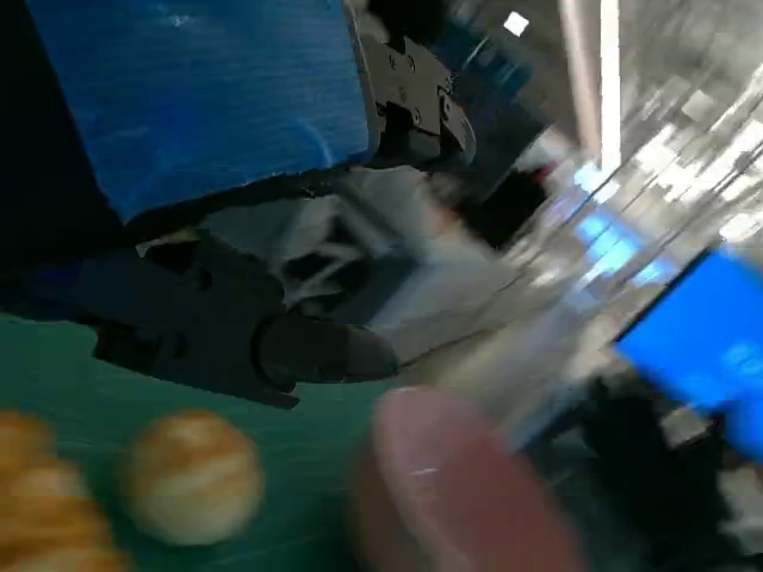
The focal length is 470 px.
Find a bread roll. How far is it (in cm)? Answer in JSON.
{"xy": [194, 483], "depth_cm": 26.0}
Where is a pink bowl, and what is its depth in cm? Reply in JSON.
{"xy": [446, 501], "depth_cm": 41.1}
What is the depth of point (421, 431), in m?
0.415
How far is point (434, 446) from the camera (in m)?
0.427
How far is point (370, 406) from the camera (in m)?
0.569
